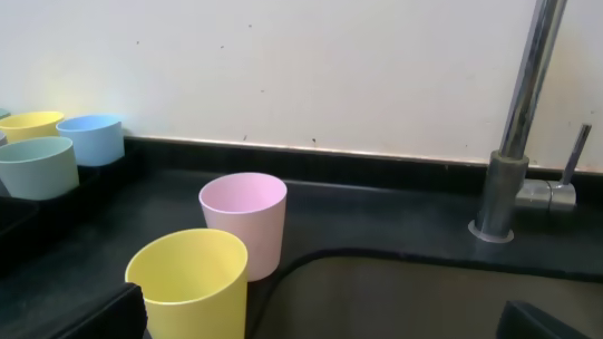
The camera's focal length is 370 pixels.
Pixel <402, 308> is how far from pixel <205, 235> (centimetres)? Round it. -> about 17 centimetres
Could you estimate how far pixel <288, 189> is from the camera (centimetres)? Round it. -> about 50 centimetres
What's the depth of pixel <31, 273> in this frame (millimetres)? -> about 355 millimetres
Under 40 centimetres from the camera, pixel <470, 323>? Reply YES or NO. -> YES
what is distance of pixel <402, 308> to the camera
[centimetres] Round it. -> about 30 centimetres
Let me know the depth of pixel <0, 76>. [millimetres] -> about 580 millimetres
